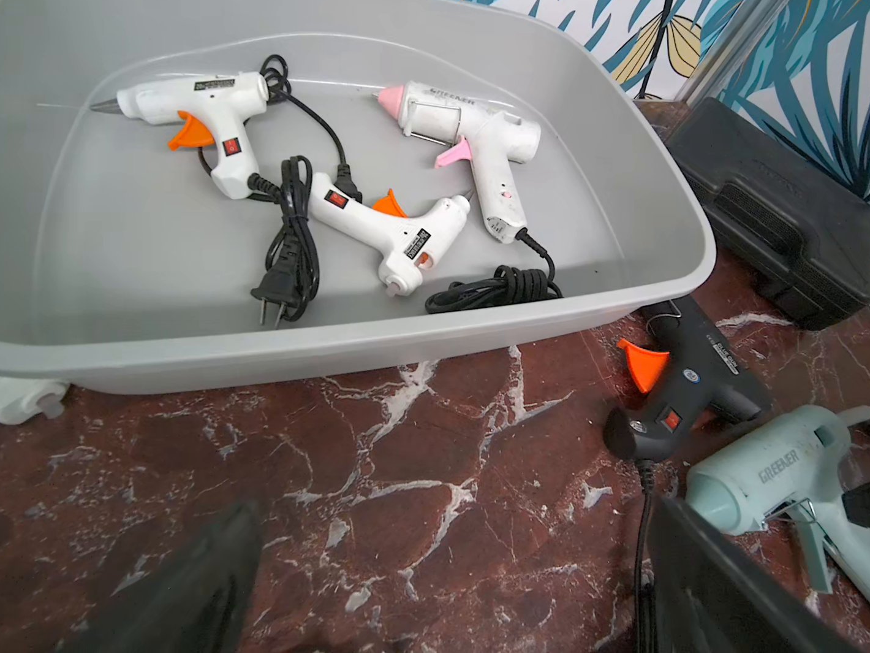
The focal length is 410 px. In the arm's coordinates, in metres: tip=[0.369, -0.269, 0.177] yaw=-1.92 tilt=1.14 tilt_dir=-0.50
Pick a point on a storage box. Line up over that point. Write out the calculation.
Storage box: pixel (185, 356)
Going straight down, the gripper lands at: (364, 574)
Error right in the picture ~ -0.090 m
Error up in the picture ~ 0.060 m
Picture right, in the arm's axes = (cos(yaw), sin(yaw)) = (cos(-1.92), sin(-1.92)) = (-0.342, -0.940)
Picture up, in the arm's axes = (-sin(yaw), cos(yaw)) = (0.940, -0.342)
Move = error right * picture right + error up * picture up = -0.090 * (-0.342, -0.940) + 0.060 * (0.940, -0.342) = (0.087, 0.064) m
New position = tip + move = (0.369, -0.269) + (0.087, 0.064) = (0.456, -0.205) m
Length of the move = sqrt(0.087**2 + 0.064**2) = 0.108 m
Already lined up (within 0.02 m)? 0.108 >= 0.02, so no
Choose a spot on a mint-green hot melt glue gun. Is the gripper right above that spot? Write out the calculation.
Mint-green hot melt glue gun: pixel (771, 479)
Going straight down, the gripper lands at: (364, 574)
Error right in the picture ~ 0.258 m
Error up in the picture ~ 0.050 m
Picture right, in the arm's axes = (cos(yaw), sin(yaw)) = (cos(-1.92), sin(-1.92)) = (-0.342, -0.940)
Picture up, in the arm's axes = (-sin(yaw), cos(yaw)) = (0.940, -0.342)
Move = error right * picture right + error up * picture up = 0.258 * (-0.342, -0.940) + 0.050 * (0.940, -0.342) = (-0.041, -0.260) m
New position = tip + move = (0.369, -0.269) + (-0.041, -0.260) = (0.328, -0.529) m
Length of the move = sqrt((-0.041)**2 + (-0.260)**2) = 0.263 m
Lined up (within 0.02 m)? 0.263 >= 0.02, so no
